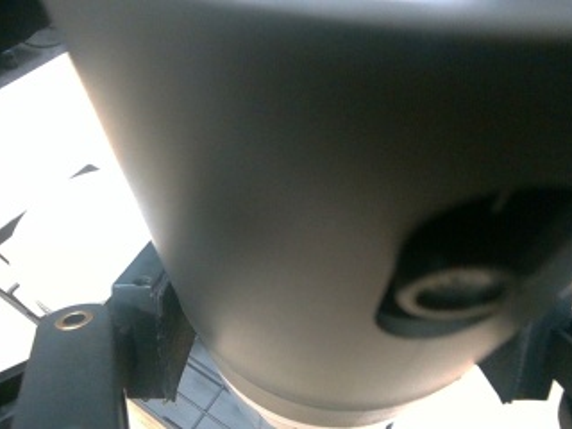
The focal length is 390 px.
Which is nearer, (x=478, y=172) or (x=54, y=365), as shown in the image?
(x=478, y=172)

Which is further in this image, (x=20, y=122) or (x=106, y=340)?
(x=20, y=122)

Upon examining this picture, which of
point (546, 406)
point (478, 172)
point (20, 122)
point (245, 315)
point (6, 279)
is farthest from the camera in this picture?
point (20, 122)

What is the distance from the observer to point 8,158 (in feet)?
1.282

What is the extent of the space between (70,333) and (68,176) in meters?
0.363

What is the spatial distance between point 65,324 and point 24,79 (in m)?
0.526

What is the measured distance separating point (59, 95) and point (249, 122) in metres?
0.511

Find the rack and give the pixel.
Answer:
[6, 260]

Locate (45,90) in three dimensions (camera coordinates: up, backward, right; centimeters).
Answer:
(14.8, -45.8, -28.6)

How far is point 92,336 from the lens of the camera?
63 millimetres

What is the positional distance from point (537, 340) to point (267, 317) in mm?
52

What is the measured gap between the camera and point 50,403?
0.170 ft

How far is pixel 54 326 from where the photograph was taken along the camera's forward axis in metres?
0.065

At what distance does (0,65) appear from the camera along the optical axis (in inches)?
59.18

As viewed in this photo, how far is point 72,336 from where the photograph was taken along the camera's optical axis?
0.207 ft

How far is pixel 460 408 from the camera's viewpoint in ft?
0.829

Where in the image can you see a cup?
(356, 206)

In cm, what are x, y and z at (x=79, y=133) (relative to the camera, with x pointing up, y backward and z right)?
(8.7, -41.2, -22.0)

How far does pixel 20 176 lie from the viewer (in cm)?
37.6
